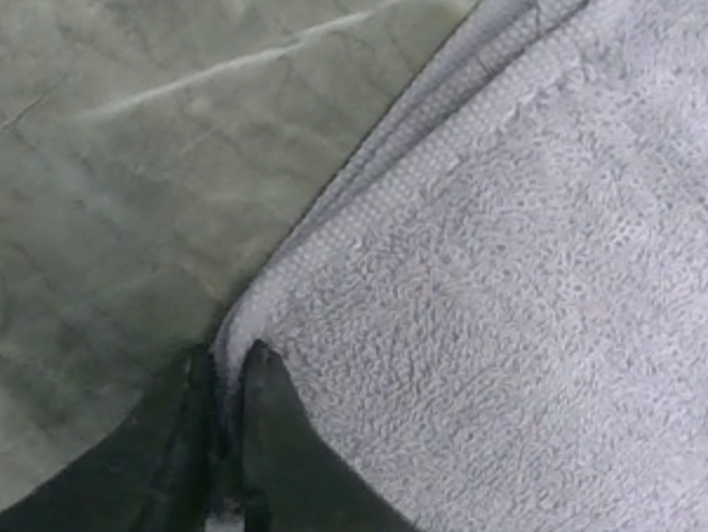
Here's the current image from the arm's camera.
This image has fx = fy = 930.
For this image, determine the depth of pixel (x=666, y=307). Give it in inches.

6.4 inches

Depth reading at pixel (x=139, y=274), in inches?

5.7 inches

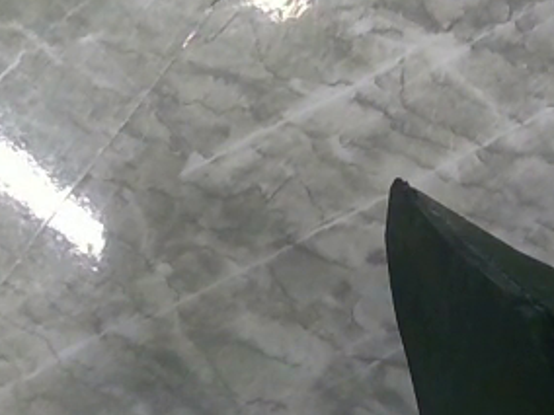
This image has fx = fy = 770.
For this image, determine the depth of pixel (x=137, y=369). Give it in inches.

8.0 inches

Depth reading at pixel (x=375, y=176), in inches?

7.7 inches

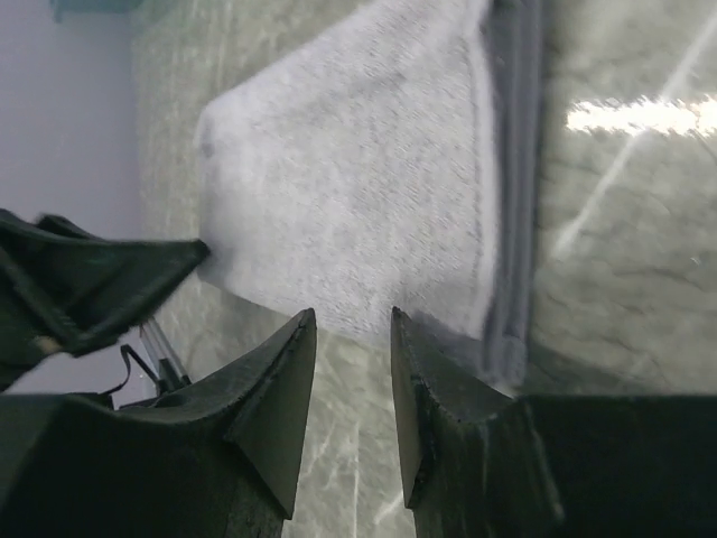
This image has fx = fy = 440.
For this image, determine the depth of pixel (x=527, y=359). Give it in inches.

5.2 inches

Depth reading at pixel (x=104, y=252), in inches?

10.8 inches

